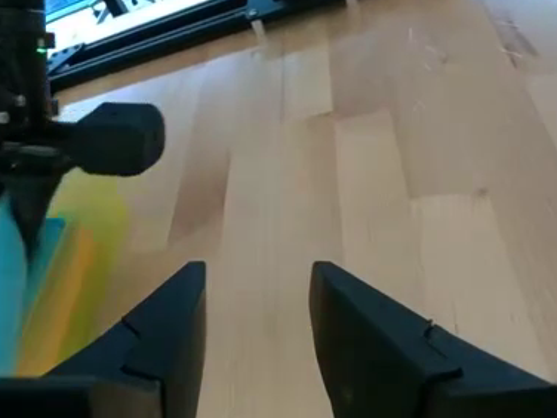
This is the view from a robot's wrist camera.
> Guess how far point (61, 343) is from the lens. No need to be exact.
roughly 0.32 meters
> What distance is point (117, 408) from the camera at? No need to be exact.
roughly 0.04 meters
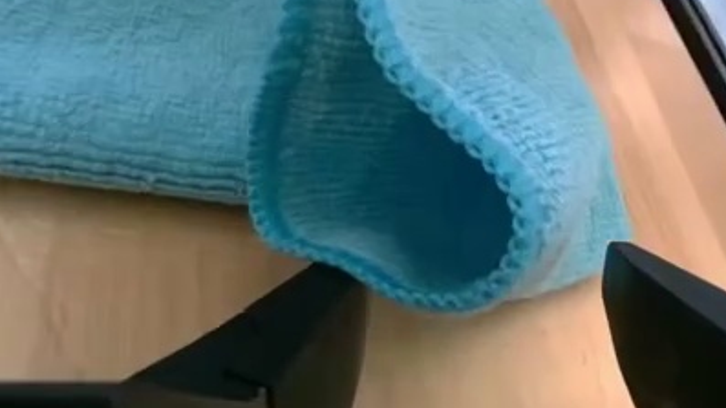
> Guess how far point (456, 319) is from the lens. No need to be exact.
roughly 0.12 meters
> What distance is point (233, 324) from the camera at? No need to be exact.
roughly 0.07 meters
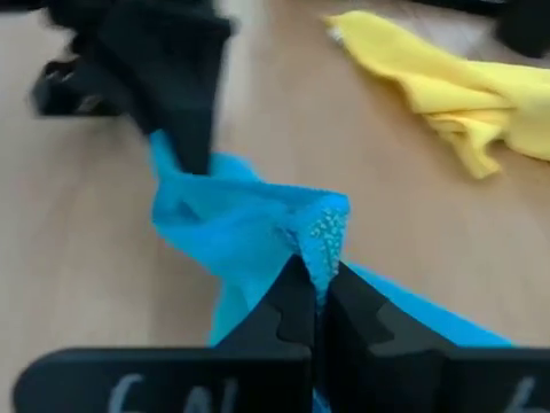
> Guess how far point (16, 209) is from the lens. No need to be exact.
roughly 0.21 meters
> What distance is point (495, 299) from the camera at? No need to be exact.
roughly 0.24 meters
